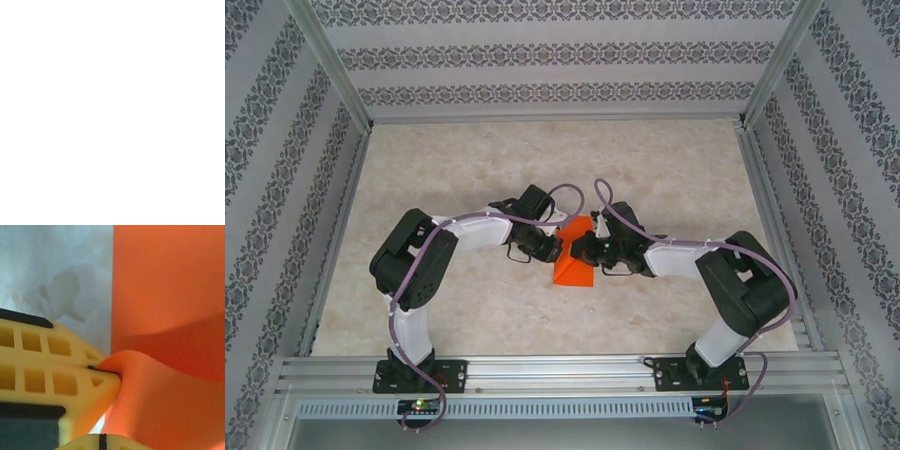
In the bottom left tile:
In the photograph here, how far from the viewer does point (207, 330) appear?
104mm

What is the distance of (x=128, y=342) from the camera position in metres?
0.13

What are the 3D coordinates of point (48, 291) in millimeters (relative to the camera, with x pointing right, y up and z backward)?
(-37, 27, -173)

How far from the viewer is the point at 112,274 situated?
0.13 m

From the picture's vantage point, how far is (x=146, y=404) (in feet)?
0.41

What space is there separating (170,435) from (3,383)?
0.07 metres

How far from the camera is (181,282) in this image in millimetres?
109

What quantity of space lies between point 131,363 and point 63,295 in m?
0.06

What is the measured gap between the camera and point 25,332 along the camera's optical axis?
122 mm

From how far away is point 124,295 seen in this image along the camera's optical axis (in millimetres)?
130

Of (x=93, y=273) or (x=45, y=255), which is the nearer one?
(x=93, y=273)

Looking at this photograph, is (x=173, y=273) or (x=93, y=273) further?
(x=93, y=273)

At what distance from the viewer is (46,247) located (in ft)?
0.56

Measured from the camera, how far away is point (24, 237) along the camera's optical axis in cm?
18.6

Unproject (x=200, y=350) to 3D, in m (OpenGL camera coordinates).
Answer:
(0.031, -0.005, -0.107)

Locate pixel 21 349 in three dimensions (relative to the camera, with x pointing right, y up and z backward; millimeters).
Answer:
(-34, -5, -114)

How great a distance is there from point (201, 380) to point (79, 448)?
0.165 feet

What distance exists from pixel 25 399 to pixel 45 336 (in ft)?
0.11

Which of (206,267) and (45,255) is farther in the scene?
(45,255)

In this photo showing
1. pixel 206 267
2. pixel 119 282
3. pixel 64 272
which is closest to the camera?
pixel 206 267

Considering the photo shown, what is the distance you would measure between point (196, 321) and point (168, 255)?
0.087 ft

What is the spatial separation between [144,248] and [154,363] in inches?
1.80

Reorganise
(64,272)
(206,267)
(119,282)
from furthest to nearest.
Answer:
(64,272) > (119,282) > (206,267)
